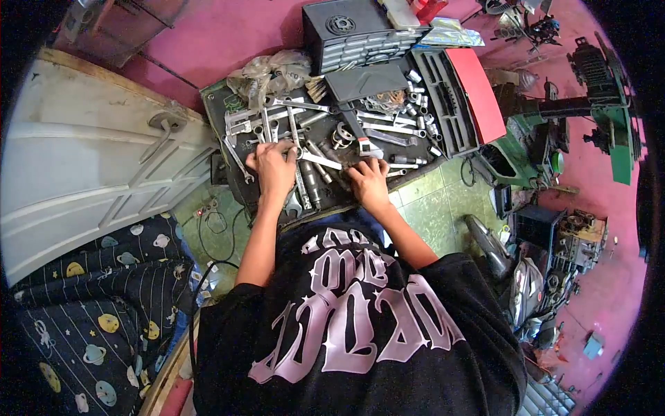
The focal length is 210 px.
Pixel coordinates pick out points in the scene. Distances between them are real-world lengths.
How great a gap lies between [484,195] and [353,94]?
5.171 ft

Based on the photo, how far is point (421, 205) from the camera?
1.402 m

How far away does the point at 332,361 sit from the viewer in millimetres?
175

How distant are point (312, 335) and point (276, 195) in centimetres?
27.5

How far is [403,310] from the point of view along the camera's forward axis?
222 mm

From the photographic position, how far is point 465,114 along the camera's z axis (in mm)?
571

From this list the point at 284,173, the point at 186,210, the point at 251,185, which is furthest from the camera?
the point at 186,210

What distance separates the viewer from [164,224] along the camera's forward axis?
3.771ft

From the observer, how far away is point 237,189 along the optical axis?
1.792 ft

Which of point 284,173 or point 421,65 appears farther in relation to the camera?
point 421,65

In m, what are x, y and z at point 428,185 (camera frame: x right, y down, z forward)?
(0.719, -0.163, 1.388)

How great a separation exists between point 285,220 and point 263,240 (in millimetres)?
203

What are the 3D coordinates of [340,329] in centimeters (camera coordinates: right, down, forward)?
(1.5, 13.2, 20.7)

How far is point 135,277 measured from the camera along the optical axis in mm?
830

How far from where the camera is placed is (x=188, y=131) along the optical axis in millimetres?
537

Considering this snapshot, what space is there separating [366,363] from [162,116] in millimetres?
588

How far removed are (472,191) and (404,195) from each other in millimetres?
636

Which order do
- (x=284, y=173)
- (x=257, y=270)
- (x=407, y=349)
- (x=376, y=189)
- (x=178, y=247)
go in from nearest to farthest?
1. (x=407, y=349)
2. (x=257, y=270)
3. (x=284, y=173)
4. (x=376, y=189)
5. (x=178, y=247)

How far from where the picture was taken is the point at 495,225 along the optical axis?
1.499m

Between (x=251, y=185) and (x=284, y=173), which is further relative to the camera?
(x=251, y=185)

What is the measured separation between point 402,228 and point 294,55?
505 mm

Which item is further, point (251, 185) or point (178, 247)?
point (178, 247)

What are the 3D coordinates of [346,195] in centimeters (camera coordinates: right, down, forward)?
(5.3, -3.6, 58.2)
